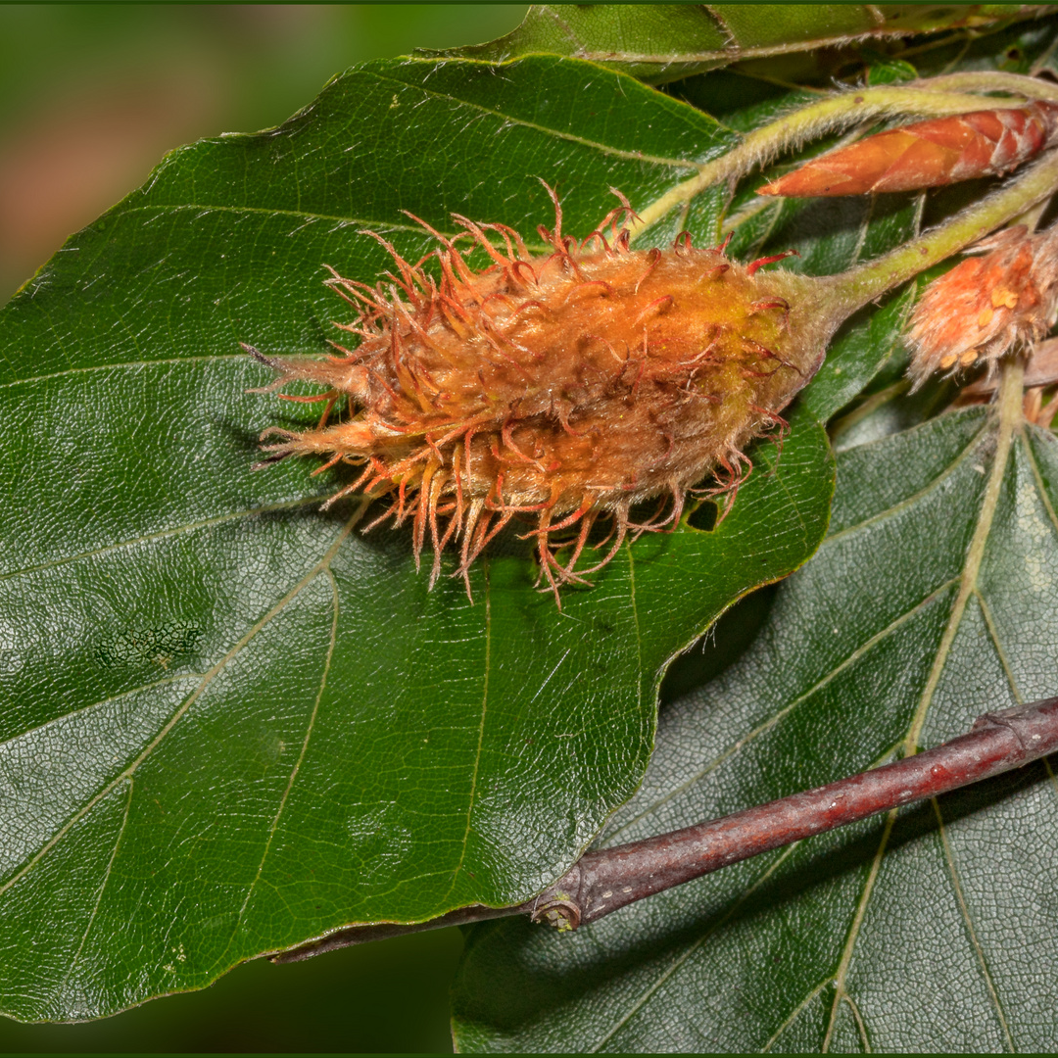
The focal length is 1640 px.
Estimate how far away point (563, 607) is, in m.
0.09
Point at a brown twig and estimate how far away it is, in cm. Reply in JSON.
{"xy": [901, 775], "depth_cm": 8.4}
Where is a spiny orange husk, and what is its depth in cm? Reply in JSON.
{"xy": [552, 388], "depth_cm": 7.5}
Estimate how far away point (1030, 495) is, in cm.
10.3
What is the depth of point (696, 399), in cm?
7.9
